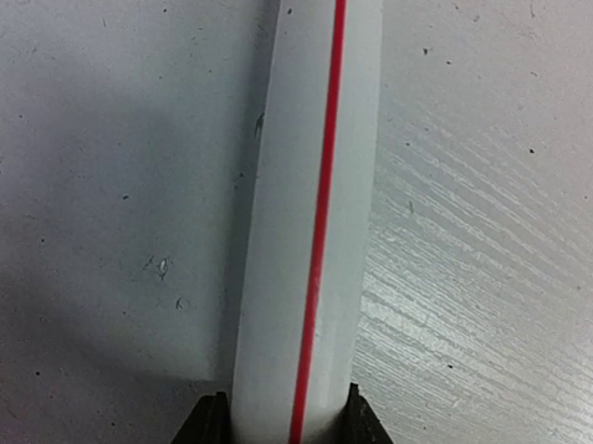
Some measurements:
[request] Checking: how far is point <285, 16> from my camera right now? No need to be exact.
[reply] 0.10 m
[request] distance from point <170, 294> to point <44, 290>? No need to be exact.
[reply] 0.03 m
[request] How far apart are point <566, 419> and point <285, 16> in real space, point to point? No need to be exact.
[reply] 0.15 m
[request] I'd like the distance from the camera to point <393, 146>. No need to be exact.
[reply] 0.11 m
[request] How far from the camera would you say point <241, 45> is? No need to be exact.
[reply] 0.10 m
